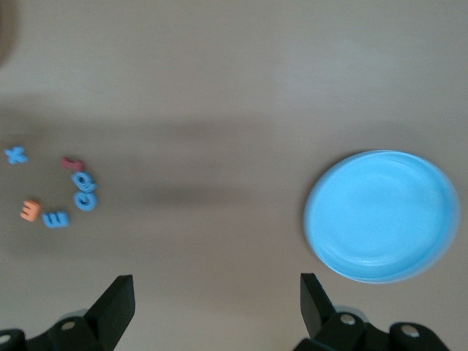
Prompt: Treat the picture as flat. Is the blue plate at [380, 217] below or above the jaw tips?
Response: above

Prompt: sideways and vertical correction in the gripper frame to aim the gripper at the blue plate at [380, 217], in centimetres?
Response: 22.3 centimetres right and 2.8 centimetres down

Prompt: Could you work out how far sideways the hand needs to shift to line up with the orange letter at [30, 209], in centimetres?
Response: 31.8 centimetres left

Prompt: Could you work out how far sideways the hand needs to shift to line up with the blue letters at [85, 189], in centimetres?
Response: 21.8 centimetres left

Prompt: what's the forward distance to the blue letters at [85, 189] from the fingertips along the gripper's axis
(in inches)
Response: 10.9 inches

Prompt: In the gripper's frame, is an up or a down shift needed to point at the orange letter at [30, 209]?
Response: down

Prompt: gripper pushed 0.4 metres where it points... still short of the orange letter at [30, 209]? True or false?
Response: false

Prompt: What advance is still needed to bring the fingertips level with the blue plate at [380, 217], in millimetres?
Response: 240 millimetres

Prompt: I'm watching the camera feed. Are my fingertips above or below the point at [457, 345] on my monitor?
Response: above

